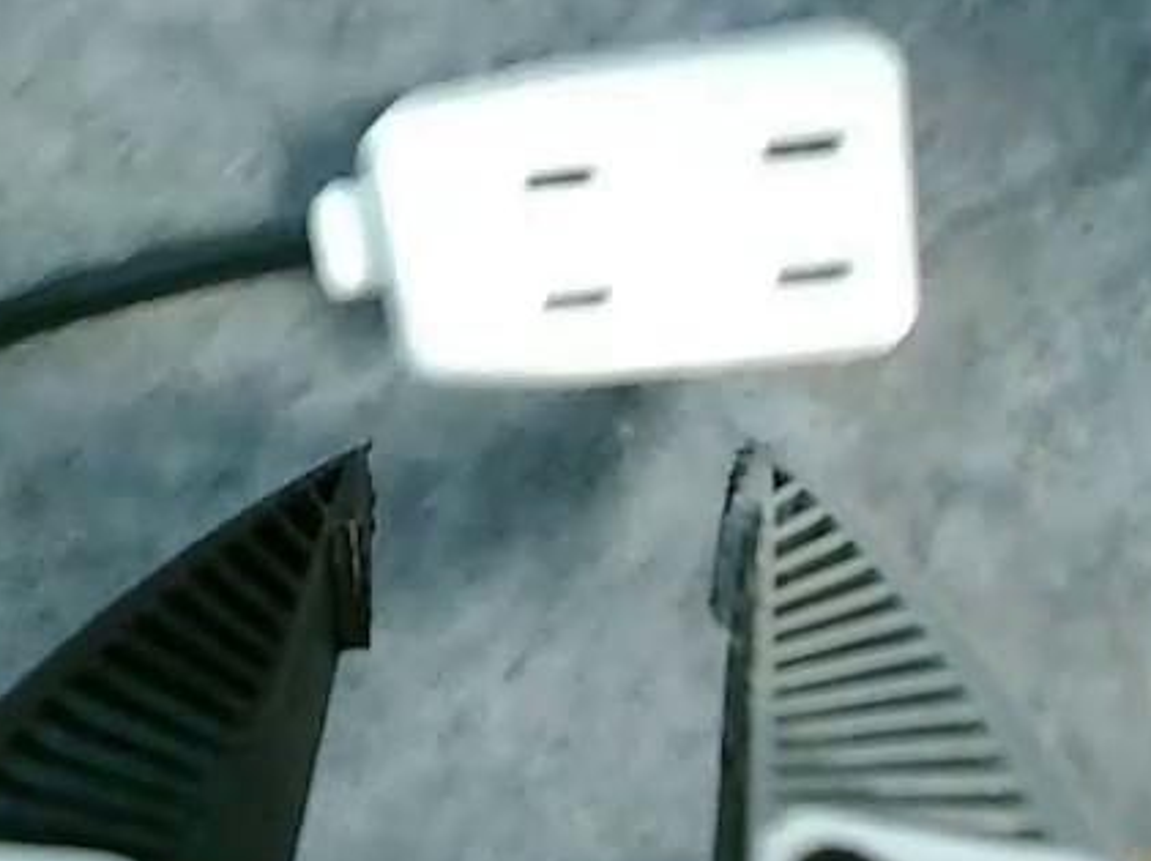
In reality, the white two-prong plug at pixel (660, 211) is 4 cm wide.
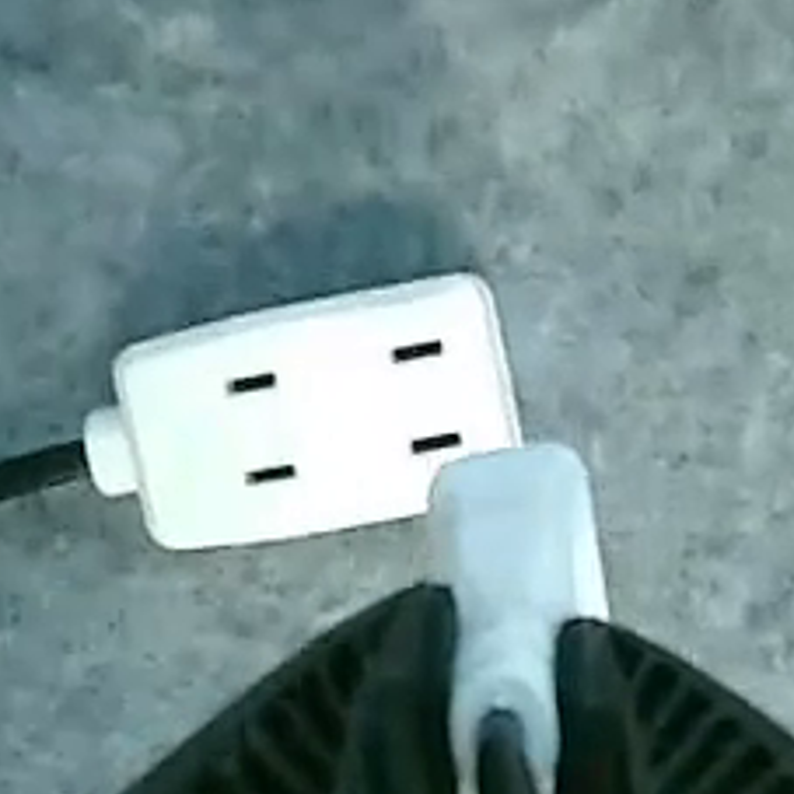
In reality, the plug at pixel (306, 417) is 3 cm wide.
